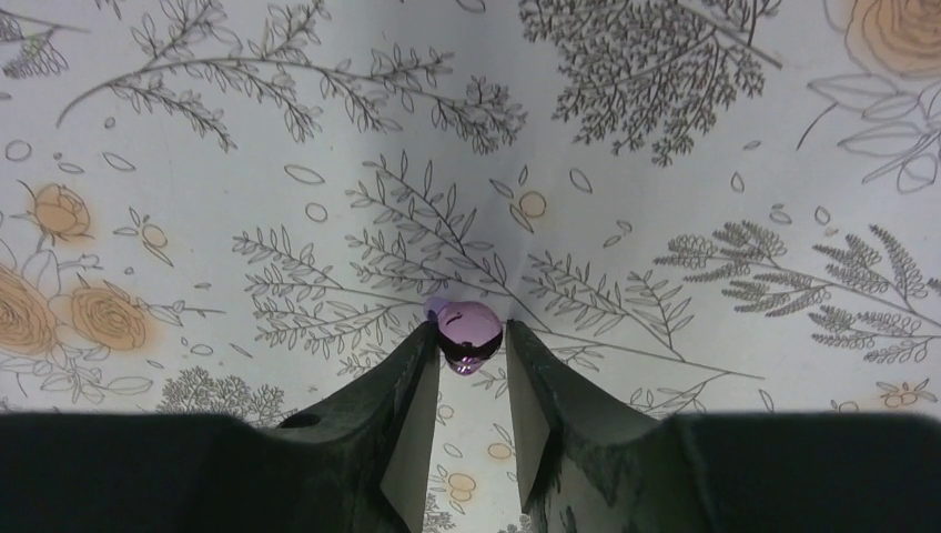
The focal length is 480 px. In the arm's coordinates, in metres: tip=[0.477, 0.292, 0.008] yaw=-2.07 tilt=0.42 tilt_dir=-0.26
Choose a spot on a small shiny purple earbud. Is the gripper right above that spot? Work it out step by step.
Small shiny purple earbud: at (468, 322)
Spot straight below the gripper: (472, 330)
Offset right in the image ≈ -0.001 m
Offset up in the image ≈ 0.005 m
Image right, in the arm's axes = (cos(yaw), sin(yaw)) = (cos(-2.07), sin(-2.07)) = (-0.479, -0.878)
Image up, in the arm's axes = (-sin(yaw), cos(yaw)) = (0.878, -0.479)
Move = offset right × image right + offset up × image up = -0.001 × (-0.479, -0.878) + 0.005 × (0.878, -0.479) = (0.005, -0.002) m
Goal = tip + move = (0.477, 0.292) + (0.005, -0.002) = (0.482, 0.290) m
Length of the move = √(0.005² + (-0.002)²) = 0.005 m
Lined up (within 0.02 m)? 0.005 < 0.02, so yes
